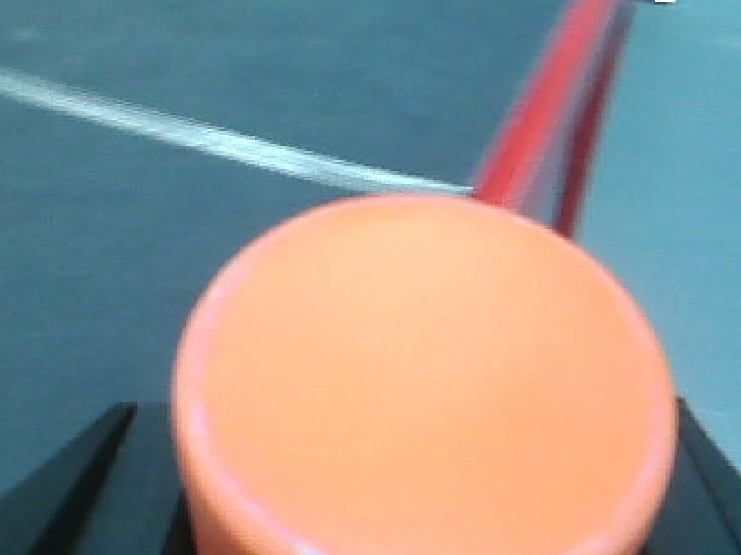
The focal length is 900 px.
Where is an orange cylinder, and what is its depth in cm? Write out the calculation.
Pixel: (423, 408)
Edge pixels: (175, 436), (676, 436)
Apparent size = 676 - 175 = 501 px
Actual size ~ 4.7 cm
Depth = focal length * actual size / apparent size = 900 * 4.7 / 501 = 8.4 cm
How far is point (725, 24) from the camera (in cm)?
241.1
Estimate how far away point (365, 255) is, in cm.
10.2
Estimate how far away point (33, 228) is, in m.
0.635
